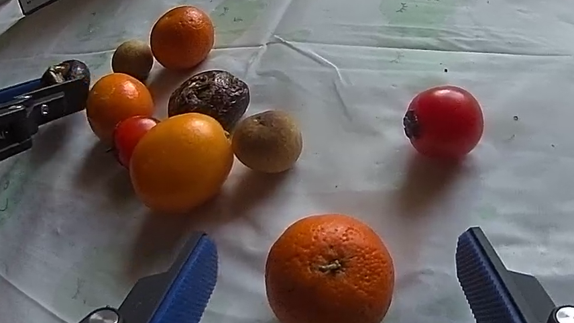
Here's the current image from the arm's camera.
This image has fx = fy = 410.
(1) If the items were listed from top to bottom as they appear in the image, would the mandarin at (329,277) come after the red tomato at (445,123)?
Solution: yes
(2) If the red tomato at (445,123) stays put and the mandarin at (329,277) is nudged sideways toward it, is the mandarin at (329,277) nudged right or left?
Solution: right
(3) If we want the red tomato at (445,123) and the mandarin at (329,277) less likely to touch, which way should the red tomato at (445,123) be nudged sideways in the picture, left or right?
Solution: right
